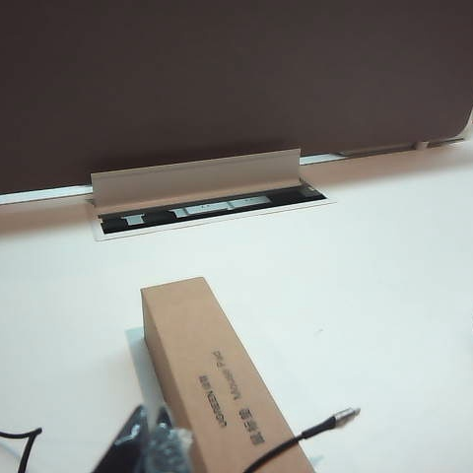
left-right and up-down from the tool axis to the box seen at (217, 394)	2.4 centimeters right / 18.4 centimeters down
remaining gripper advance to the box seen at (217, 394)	17.0 centimeters
